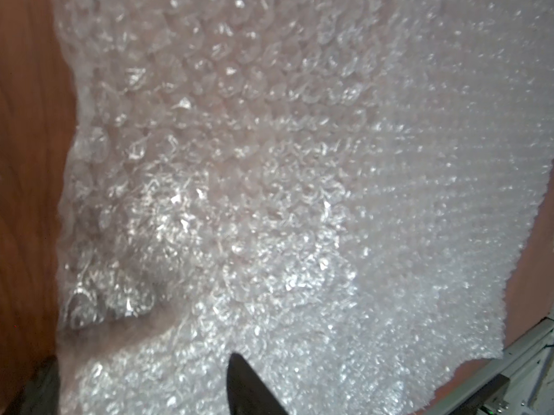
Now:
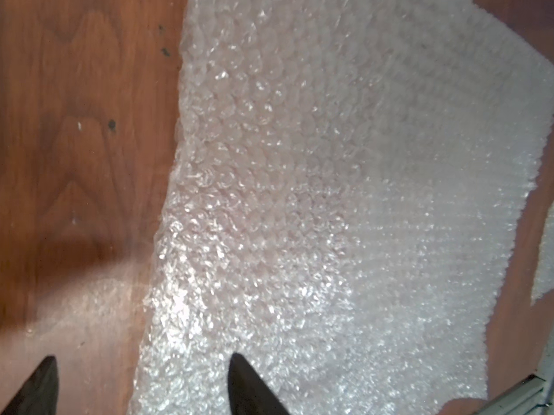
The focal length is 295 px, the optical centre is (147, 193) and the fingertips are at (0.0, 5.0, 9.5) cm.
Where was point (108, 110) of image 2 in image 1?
out of view
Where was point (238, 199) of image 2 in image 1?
[189, 175]
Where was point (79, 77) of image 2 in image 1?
out of view
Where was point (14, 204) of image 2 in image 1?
out of view
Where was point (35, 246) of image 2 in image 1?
out of view
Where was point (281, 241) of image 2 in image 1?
[259, 222]
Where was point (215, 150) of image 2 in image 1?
[144, 103]
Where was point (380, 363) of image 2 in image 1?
[387, 342]
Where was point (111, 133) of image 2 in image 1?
out of view
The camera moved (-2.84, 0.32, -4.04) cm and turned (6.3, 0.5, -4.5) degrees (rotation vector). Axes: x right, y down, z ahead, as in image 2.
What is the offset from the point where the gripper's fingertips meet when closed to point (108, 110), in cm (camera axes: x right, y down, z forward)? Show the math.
Match in image 1: out of view, so can't triangulate
Depth by eye ≈ 10.5 cm
Right of the camera ≈ -1.4 cm
Down from the camera ≈ -2.8 cm
From the fingertips = (right, down, depth) - fingertips = (-1.4, -2.8, 10.5) - (0.0, 5.0, 9.5) = (-1.4, -7.8, 1.0) cm
Between the fingers? no
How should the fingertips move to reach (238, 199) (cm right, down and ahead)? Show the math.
Match in image 1: (189, 175)
Lens distortion: small
With the camera's turn undone = (189, 175) rotated by (-6.3, -0.5, 4.5) degrees = (186, 211)
Shift in x = 186 - 238 = -52 px
Pixels from centre = 186 - 147 = 39 px
Depth = (focal length * move right - pixels from centre * move ahead) / shift = (295 * (-2.84) - 39 * (-4.04)) / (-52) = (-837.8 - (-157.56)) / (-52) = -680.24 / (-52) = 13.1 cm
Right of the camera = (x - centre x) * depth / focal length = (238 - 147) * 13.1 / 295 = 4.0 cm
Down from the camera = (y - centre y) * depth / focal length = (199 - 193) * 13.1 / 295 = 0.3 cm
From the fingertips = (right, down, depth) - fingertips = (4.0, 0.3, 13.1) - (0.0, 5.0, 9.5) = (4.0, -4.7, 3.6) cm
Between the fingers? no
